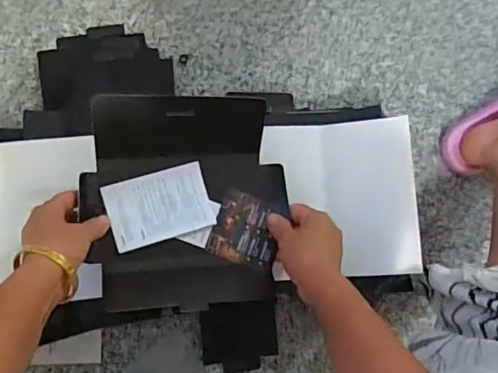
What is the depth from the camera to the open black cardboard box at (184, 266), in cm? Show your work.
Edges: (176, 95), (176, 307)
Actual size across the view ≈ 21.9 cm
Apparent size = 307 - 95 = 212 px
Focal length ≈ 500 px
Depth = focal length · actual size / apparent size = 500 · 21.9 / 212 = 51.7 cm
